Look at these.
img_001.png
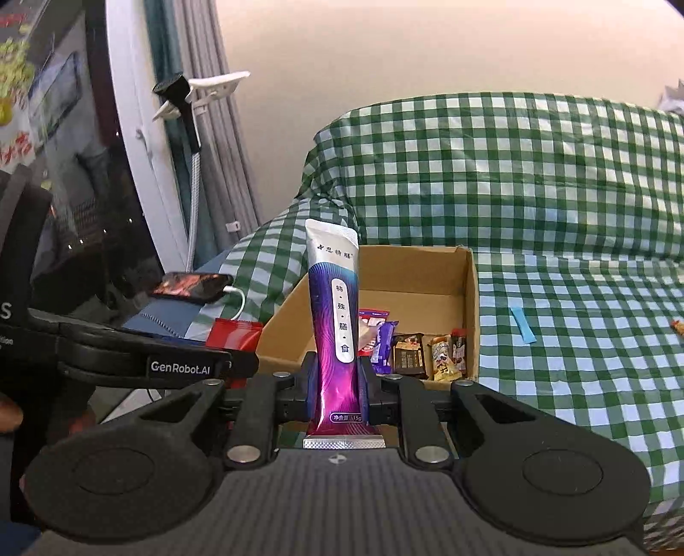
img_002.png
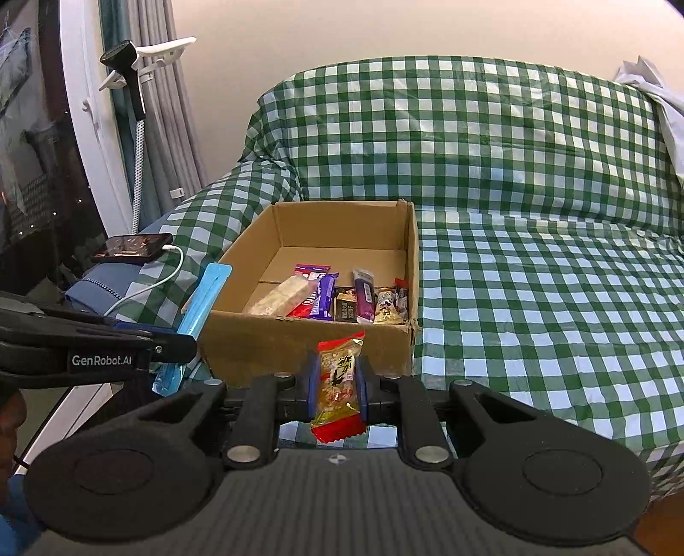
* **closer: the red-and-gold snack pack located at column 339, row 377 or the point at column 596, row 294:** the red-and-gold snack pack located at column 339, row 377
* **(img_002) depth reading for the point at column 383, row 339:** 12.7in
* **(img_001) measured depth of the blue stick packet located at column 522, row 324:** 21.0in
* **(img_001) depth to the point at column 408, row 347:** 19.2in
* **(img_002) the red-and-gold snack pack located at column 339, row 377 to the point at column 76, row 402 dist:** 48.7in
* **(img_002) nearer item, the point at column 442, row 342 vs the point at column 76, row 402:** the point at column 442, row 342
